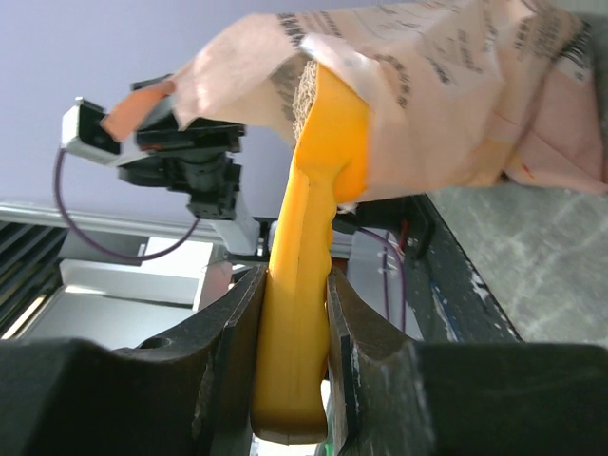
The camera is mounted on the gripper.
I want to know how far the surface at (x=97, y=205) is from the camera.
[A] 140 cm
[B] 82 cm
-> B
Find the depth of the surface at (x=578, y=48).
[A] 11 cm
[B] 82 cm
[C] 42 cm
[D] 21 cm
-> D
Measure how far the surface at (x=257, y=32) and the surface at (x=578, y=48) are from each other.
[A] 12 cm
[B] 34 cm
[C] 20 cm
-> C
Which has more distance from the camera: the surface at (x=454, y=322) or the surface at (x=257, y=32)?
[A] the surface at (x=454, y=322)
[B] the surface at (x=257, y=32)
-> A
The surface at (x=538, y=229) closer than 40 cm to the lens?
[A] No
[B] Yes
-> B
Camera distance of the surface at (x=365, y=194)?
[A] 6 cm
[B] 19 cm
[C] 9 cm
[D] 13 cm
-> B
